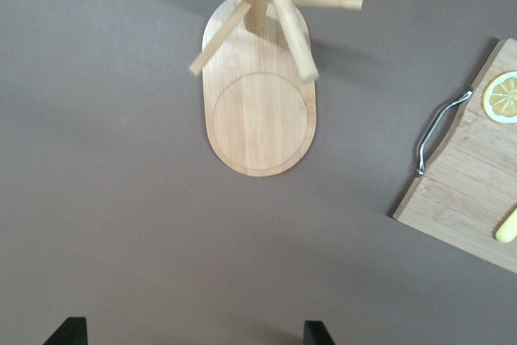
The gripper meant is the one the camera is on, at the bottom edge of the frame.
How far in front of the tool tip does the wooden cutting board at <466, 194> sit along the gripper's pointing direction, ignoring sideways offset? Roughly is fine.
0.30 m
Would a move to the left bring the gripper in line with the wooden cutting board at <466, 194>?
No
